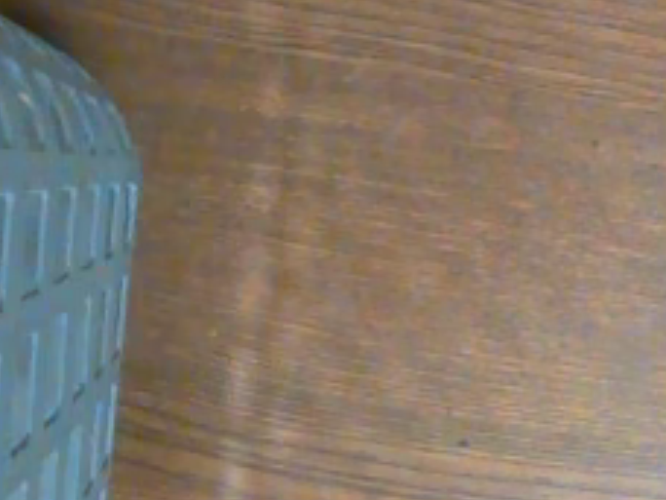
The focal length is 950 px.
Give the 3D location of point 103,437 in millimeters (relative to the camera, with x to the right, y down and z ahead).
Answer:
(-82, 68, 369)

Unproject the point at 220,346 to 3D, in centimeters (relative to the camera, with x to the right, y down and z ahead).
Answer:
(-4.2, 3.7, 38.1)

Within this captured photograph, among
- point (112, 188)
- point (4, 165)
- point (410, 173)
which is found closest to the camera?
point (4, 165)

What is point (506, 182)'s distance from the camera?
0.36 m

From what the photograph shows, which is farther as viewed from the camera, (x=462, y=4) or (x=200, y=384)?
(x=200, y=384)

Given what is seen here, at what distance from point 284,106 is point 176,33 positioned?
0.164 ft

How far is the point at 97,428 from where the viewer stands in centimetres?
35.5

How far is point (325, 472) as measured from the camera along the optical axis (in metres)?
0.38

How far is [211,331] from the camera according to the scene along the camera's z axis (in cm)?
38.1

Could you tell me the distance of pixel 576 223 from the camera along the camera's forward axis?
1.171ft

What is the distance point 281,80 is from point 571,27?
113 mm

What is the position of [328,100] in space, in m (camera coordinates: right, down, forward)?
(-0.001, -0.057, 0.366)

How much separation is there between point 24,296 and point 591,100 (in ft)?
0.70

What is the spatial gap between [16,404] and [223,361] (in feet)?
0.44

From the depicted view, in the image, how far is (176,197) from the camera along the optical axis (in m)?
0.38

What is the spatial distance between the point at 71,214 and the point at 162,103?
99 mm

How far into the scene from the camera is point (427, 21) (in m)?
0.36

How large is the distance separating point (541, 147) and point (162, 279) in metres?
0.15

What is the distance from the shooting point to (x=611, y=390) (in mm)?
362

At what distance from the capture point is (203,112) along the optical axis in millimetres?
373

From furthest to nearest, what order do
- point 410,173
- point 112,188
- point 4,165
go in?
point 410,173 → point 112,188 → point 4,165

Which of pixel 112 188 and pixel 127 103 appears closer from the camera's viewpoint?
pixel 112 188
